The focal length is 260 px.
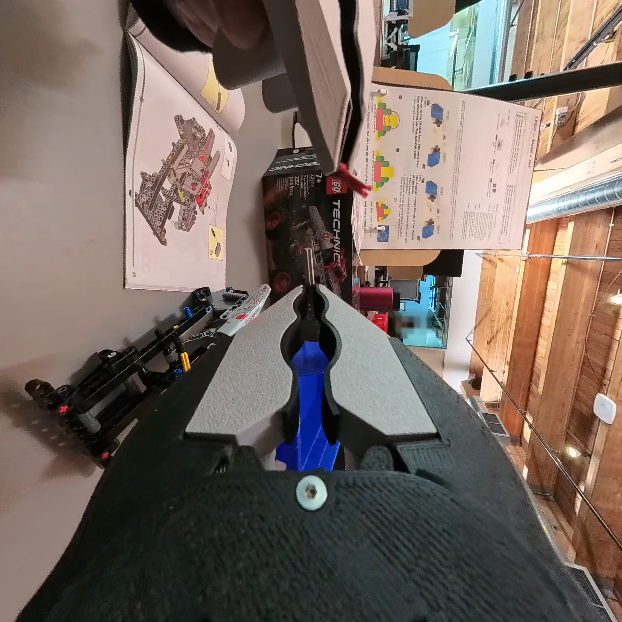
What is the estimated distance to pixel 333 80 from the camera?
91 millimetres

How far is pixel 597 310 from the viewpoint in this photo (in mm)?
3452

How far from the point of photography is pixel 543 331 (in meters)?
4.710

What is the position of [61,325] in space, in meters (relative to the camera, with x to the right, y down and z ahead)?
(-0.160, 0.009, 0.168)

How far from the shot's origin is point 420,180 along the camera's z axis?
50.4 centimetres

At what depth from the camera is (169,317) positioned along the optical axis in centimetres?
24.8

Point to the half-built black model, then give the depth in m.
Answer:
(111, 377), 0.176 m

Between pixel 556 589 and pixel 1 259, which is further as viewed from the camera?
pixel 1 259

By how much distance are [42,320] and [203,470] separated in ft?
0.577

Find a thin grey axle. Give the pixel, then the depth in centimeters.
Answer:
[309,267], 13.3 centimeters

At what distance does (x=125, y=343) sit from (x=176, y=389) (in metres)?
0.173

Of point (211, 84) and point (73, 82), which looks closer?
point (73, 82)

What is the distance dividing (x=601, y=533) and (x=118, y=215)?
512.0 centimetres

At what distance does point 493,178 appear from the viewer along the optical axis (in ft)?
1.771

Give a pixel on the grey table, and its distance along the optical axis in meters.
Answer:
(60, 118), 0.163 meters

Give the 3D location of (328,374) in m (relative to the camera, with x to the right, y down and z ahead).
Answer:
(0.005, 0.019, 0.079)

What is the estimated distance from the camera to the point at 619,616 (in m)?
2.881

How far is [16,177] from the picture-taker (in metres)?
0.145

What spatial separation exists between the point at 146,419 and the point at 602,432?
4383mm

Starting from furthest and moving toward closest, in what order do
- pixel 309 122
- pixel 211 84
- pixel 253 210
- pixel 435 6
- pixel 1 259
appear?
pixel 435 6, pixel 253 210, pixel 211 84, pixel 1 259, pixel 309 122
